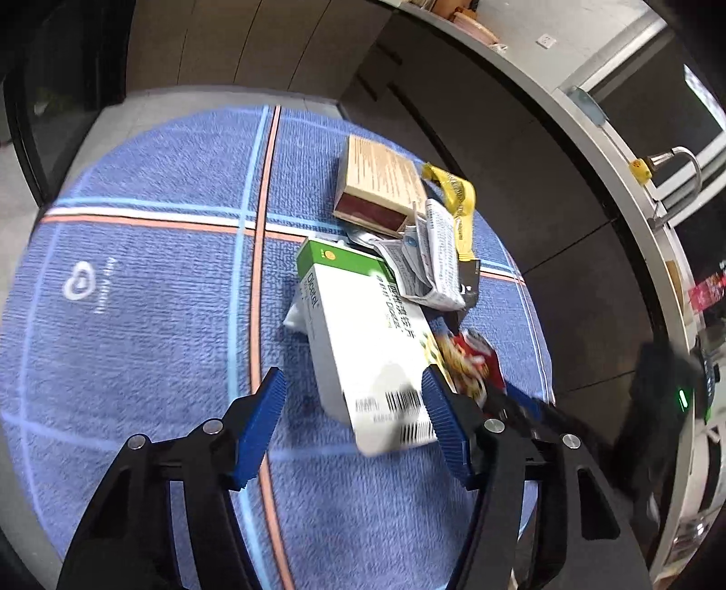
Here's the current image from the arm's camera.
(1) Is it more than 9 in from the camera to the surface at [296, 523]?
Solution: No.
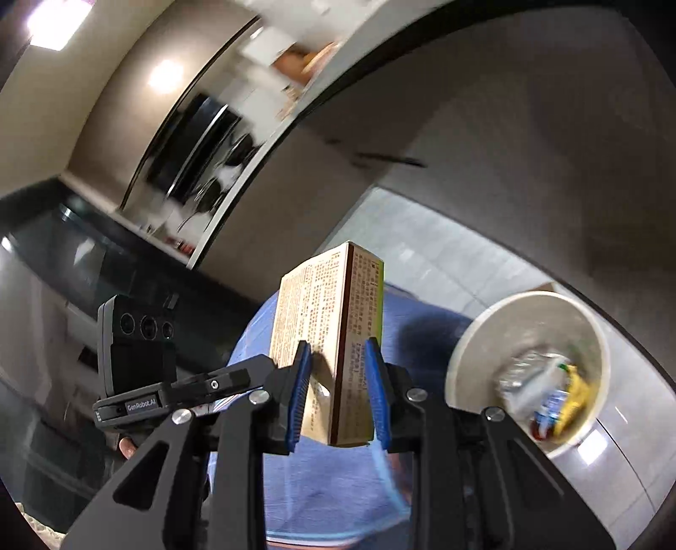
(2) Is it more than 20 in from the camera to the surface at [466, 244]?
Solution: Yes.
